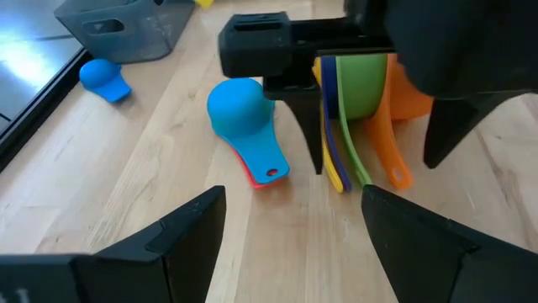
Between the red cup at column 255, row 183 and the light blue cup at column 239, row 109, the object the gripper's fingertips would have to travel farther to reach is the light blue cup.
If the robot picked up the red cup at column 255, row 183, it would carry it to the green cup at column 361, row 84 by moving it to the right in the frame.
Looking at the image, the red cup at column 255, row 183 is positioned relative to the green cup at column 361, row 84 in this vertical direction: down.
